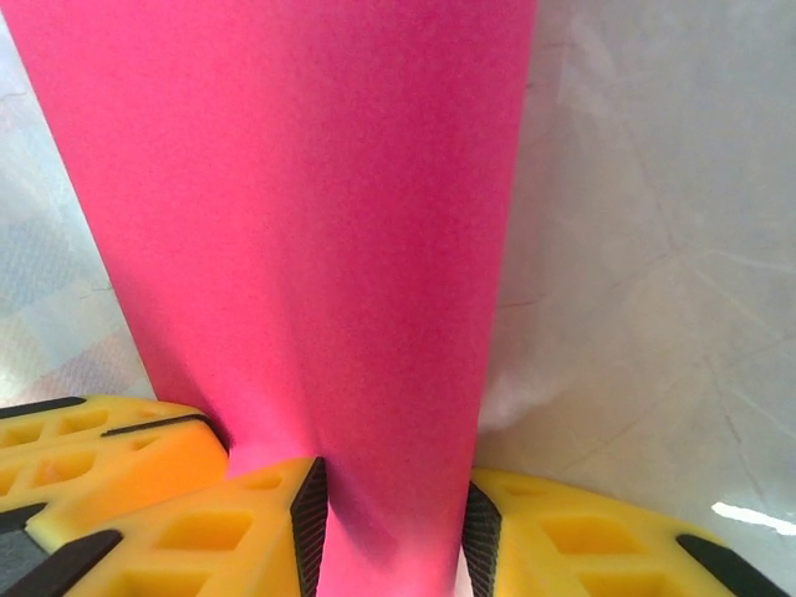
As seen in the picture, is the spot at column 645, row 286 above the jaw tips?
yes

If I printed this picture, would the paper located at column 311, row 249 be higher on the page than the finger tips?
yes

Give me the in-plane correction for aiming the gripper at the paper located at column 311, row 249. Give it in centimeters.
1.3 to the left and 4.8 up

